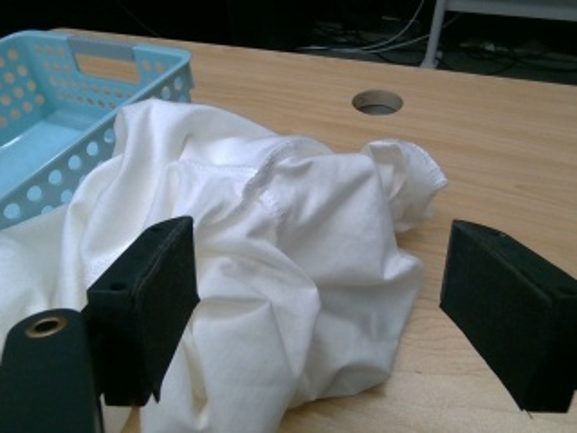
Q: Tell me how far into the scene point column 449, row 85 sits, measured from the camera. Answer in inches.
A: Roughly 16.1 in from the viewpoint.
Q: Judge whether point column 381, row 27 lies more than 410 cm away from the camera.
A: No
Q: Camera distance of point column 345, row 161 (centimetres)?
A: 18.3 cm.
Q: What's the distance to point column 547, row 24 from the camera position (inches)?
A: Approximately 68.8 in.
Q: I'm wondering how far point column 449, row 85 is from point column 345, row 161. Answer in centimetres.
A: 29.0 cm
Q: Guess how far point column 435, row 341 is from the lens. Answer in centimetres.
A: Its depth is about 21.7 cm.
